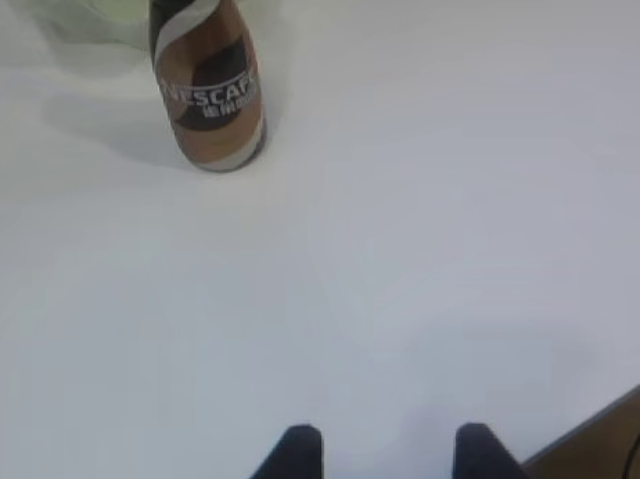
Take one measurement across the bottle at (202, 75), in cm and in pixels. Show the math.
Real span ≈ 5.6 cm
Edge pixels: (159, 83), (257, 67)
Apparent span = sqrt((257 - 159)^2 + (83 - 67)^2) = 99 px
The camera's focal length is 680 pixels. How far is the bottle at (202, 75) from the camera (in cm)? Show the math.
Distance from the camera = focal length * real span / apparent span = 680 * 5.6 / 99 = 38.5 cm
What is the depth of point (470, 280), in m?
0.396
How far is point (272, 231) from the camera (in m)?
0.414
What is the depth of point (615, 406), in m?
0.364
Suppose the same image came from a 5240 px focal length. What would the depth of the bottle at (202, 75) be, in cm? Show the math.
Distance from the camera = focal length * real span / apparent span = 5240 * 5.6 / 99 = 296.4 cm
